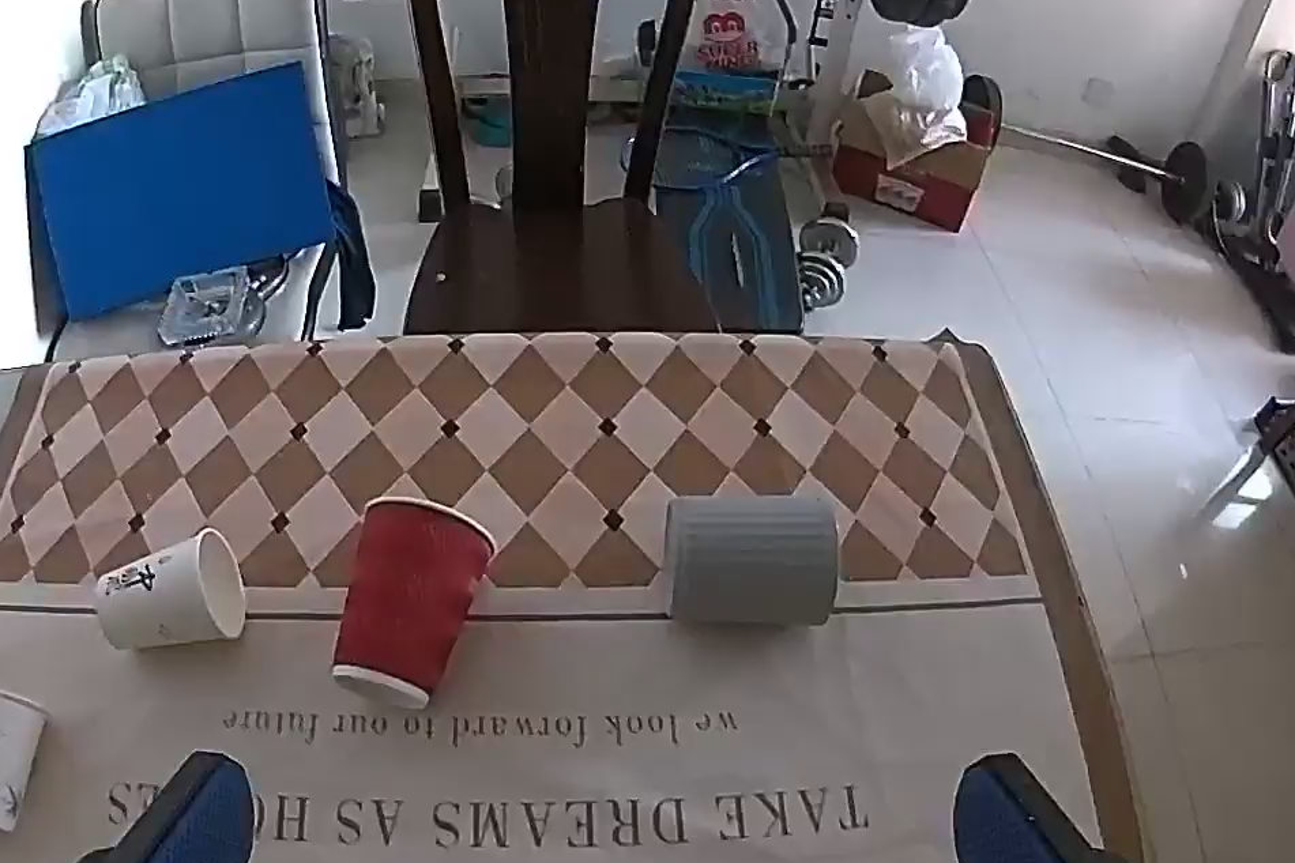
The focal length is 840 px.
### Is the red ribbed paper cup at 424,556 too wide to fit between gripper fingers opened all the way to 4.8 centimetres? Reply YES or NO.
YES

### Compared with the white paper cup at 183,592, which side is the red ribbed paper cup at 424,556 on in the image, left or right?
right

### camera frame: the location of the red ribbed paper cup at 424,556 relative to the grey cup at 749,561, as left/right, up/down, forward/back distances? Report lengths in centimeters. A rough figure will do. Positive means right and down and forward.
(-19, +0, -1)

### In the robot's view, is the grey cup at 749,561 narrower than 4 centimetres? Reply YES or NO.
NO

